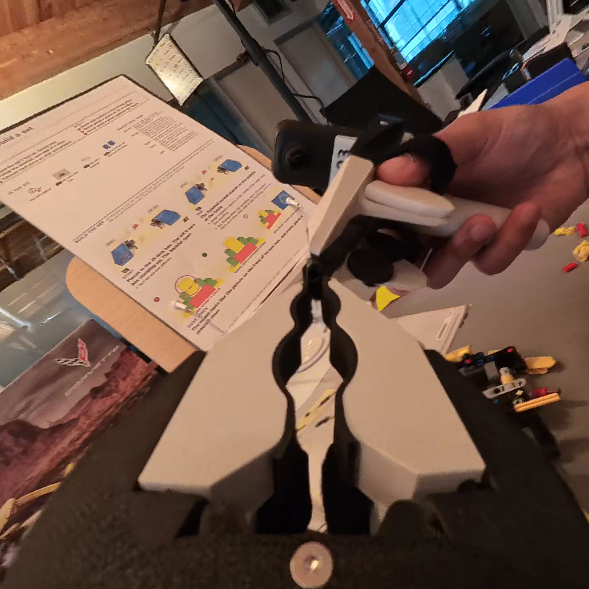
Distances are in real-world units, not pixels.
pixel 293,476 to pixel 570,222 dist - 38.8 centimeters
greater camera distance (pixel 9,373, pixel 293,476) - pixel 9,373
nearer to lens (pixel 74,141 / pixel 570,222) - pixel 570,222
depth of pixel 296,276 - 48.2 centimeters
